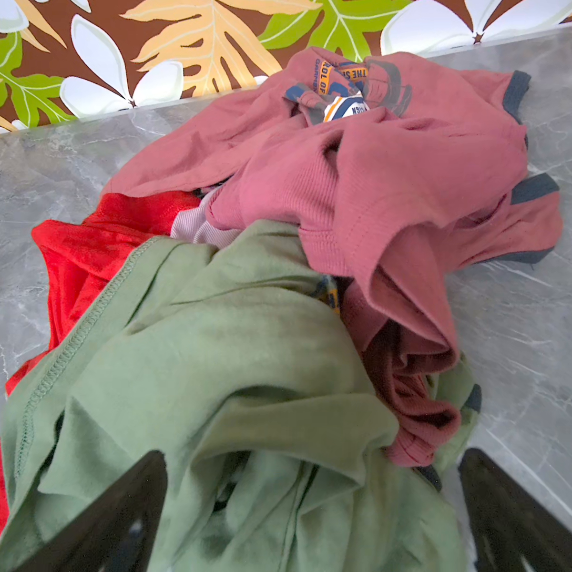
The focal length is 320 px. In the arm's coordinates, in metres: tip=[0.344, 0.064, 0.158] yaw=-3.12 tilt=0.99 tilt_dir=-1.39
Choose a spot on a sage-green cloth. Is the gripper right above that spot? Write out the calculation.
Sage-green cloth: pixel (208, 366)
Going straight down, the gripper lands at: (308, 468)
Error right in the image ≈ -0.040 m
Error up in the image ≈ 0.032 m
Image right, in the arm's axes = (cos(yaw), sin(yaw)) = (cos(-3.12), sin(-3.12)) = (-1.000, -0.022)
Image up, in the arm's axes = (-sin(yaw), cos(yaw)) = (0.022, -1.000)
Move = error right × image right + error up × image up = -0.040 × (-1.000, -0.022) + 0.032 × (0.022, -1.000) = (0.041, -0.031) m
Goal = tip + move = (0.344, 0.064) + (0.041, -0.031) = (0.385, 0.033) m
Distance to move = √(0.041² + (-0.031)²) = 0.051 m
Lined up (within 0.02 m)? 0.051 ≥ 0.02, so no
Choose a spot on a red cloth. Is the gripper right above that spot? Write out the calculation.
Red cloth: pixel (86, 251)
Going straight down, the gripper lands at: (308, 468)
Error right in the image ≈ -0.174 m
Error up in the image ≈ 0.130 m
Image right, in the arm's axes = (cos(yaw), sin(yaw)) = (cos(-3.12), sin(-3.12)) = (-1.000, -0.022)
Image up, in the arm's axes = (-sin(yaw), cos(yaw)) = (0.022, -1.000)
Move = error right × image right + error up × image up = -0.174 × (-1.000, -0.022) + 0.130 × (0.022, -1.000) = (0.177, -0.126) m
Goal = tip + move = (0.344, 0.064) + (0.177, -0.126) = (0.521, -0.062) m
Distance to move = √(0.177² + (-0.126)²) = 0.217 m
Lined up (within 0.02 m)? 0.217 ≥ 0.02, so no
